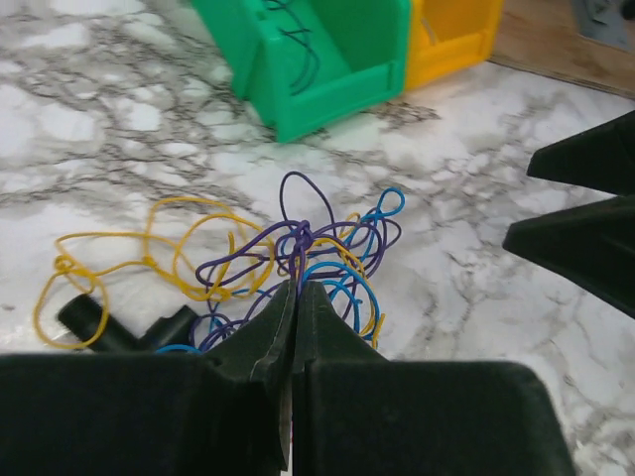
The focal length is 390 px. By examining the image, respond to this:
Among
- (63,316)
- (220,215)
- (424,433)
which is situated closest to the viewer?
(424,433)

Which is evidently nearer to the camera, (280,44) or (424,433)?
(424,433)

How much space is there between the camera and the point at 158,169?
25.5cm

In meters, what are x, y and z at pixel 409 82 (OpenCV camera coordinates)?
(0.072, -0.129, 0.313)

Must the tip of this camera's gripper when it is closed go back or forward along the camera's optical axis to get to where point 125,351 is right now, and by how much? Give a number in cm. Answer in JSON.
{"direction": "forward", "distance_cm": 5.5}

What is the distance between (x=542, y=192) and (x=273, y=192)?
280 mm

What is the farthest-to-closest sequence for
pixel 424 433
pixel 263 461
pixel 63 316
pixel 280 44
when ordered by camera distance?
pixel 280 44 > pixel 63 316 > pixel 263 461 > pixel 424 433

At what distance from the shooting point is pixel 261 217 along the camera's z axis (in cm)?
27.3

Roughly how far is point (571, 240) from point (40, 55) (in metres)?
0.319

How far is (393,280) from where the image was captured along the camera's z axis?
299 millimetres

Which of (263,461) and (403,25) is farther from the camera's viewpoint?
(403,25)

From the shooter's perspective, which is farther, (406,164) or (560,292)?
(560,292)

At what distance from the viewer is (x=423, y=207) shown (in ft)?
1.077

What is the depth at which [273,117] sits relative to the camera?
0.856 ft

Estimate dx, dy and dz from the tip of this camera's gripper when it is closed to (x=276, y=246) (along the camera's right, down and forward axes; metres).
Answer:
(-0.024, -0.016, 0.117)

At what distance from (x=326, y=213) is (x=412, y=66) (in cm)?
13.6

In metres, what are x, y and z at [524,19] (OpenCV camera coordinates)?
(0.232, -0.254, 0.436)

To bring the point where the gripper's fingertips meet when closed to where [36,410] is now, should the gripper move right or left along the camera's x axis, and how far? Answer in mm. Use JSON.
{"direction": "left", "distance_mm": 16}

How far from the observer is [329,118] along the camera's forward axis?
278mm

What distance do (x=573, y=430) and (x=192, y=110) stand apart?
0.401 metres

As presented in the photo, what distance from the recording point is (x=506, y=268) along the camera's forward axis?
345 millimetres

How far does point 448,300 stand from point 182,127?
0.241 metres

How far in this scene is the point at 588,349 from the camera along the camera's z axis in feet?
1.172

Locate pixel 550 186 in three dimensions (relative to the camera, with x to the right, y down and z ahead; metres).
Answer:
(0.236, -0.057, 0.396)

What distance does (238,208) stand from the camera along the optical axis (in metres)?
0.268

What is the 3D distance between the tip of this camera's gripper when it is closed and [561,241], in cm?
11.0

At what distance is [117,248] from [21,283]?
51 millimetres
